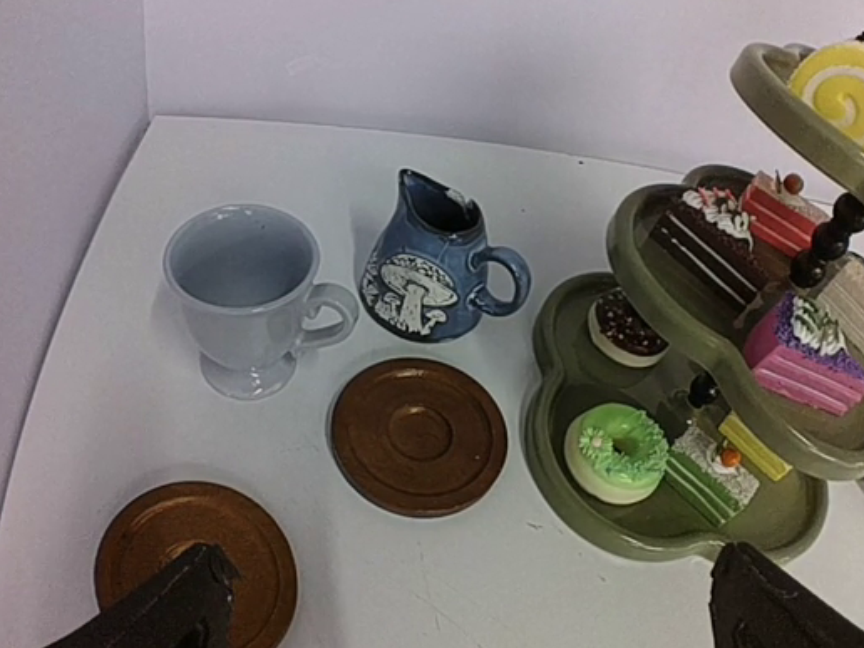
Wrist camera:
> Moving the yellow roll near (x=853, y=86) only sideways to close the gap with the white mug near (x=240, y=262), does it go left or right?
Left
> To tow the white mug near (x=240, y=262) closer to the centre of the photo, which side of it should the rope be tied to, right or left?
Right
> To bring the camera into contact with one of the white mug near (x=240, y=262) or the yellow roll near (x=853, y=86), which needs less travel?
The yellow roll
